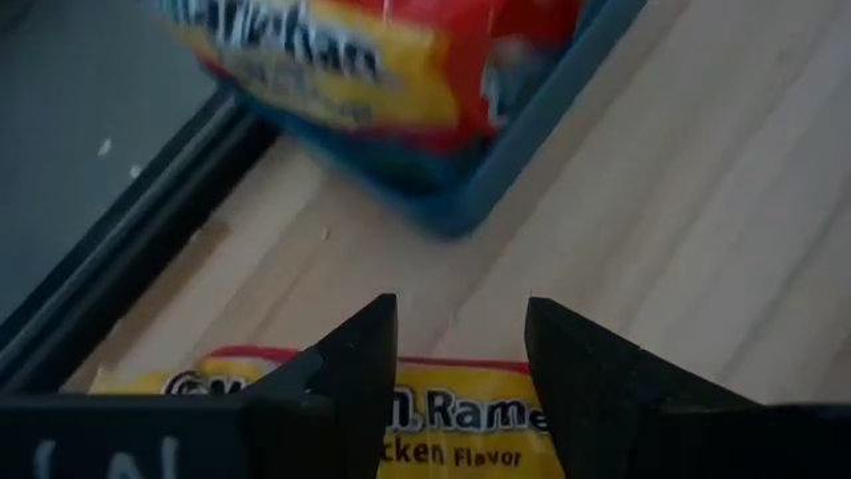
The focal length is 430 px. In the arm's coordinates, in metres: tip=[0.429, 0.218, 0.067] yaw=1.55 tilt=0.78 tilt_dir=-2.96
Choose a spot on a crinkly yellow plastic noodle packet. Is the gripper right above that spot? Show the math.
Crinkly yellow plastic noodle packet: at (418, 48)
Going straight down, the gripper lands at: (486, 356)
Gap right in the image ≈ -0.005 m
Gap up in the image ≈ 0.051 m
Image right, in the arm's axes = (cos(yaw), sin(yaw)) = (cos(1.55), sin(1.55)) = (0.021, 1.000)
Image up, in the arm's axes = (-sin(yaw), cos(yaw)) = (-1.000, 0.021)
Move = gap right · image right + gap up · image up = -0.005 · (0.021, 1.000) + 0.051 · (-1.000, 0.021) = (-0.051, -0.004) m
Goal = tip + move = (0.429, 0.218) + (-0.051, -0.004) = (0.378, 0.214) m
Distance to move = √((-0.051)² + (-0.004)²) = 0.051 m
Lined up (within 0.02 m)? 0.051 ≥ 0.02, so no
